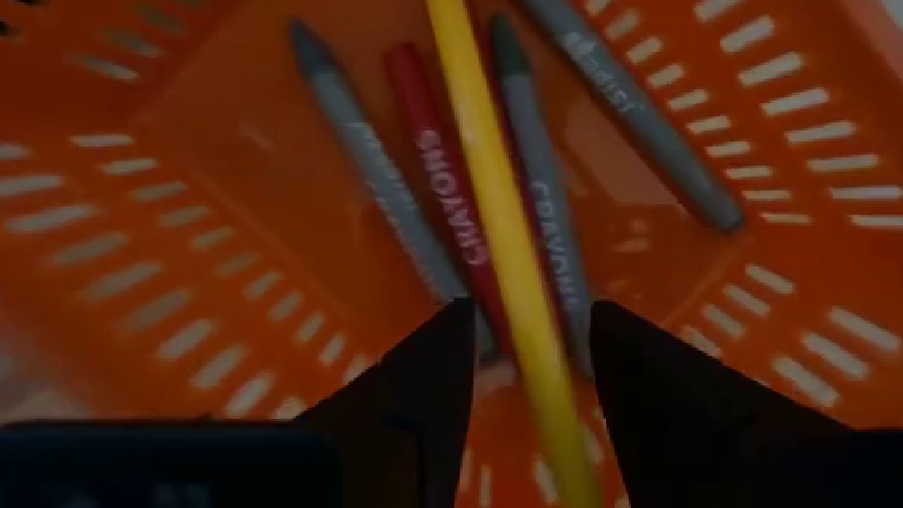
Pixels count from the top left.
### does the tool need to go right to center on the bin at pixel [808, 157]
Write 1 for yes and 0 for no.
1

